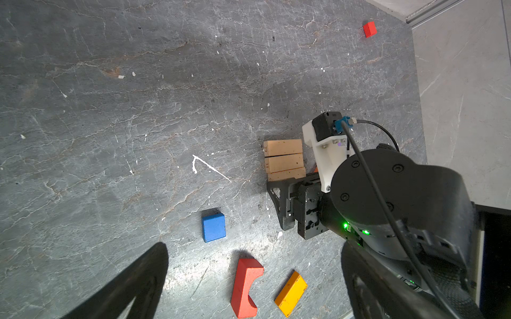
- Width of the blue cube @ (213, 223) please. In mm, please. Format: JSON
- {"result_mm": 31}
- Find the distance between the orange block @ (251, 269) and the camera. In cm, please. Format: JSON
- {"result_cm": 25.6}
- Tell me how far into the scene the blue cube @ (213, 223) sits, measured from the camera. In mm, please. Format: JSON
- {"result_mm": 251}
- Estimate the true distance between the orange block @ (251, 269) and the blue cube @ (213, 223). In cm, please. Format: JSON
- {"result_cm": 8.3}
